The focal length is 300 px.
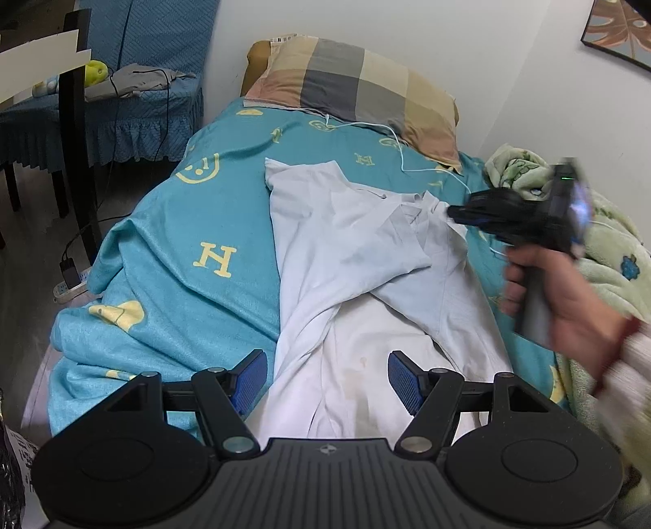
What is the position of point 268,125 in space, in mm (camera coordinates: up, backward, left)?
(358, -605, 133)

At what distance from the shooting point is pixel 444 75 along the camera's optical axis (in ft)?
3.255

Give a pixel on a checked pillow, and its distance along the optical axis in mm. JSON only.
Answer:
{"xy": [357, 89], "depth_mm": 807}

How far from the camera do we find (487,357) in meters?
0.266

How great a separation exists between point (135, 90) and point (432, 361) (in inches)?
36.73

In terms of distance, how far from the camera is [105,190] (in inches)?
33.69

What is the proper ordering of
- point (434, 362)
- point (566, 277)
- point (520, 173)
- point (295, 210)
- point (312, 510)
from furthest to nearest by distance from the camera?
point (520, 173)
point (295, 210)
point (434, 362)
point (566, 277)
point (312, 510)

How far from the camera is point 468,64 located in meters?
0.947

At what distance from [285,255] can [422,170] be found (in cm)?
53.4

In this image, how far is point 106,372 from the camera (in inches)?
7.44

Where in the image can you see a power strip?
[62, 296]

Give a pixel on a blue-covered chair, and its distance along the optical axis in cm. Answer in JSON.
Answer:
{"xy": [121, 102], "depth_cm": 58.5}

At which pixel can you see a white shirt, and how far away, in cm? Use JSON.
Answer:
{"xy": [350, 260], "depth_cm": 34.9}

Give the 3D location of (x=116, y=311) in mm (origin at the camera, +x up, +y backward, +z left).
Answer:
(-23, -228, 192)

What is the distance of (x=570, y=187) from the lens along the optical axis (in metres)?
0.218

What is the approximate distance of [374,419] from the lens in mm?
223

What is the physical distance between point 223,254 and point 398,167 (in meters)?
0.504

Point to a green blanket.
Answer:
[610,243]

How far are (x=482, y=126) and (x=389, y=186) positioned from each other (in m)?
1.037

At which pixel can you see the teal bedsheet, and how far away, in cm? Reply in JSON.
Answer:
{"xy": [195, 228], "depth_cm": 34.2}

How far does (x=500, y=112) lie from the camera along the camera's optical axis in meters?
1.111

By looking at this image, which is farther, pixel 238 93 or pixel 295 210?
pixel 238 93

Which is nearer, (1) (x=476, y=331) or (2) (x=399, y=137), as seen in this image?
(1) (x=476, y=331)
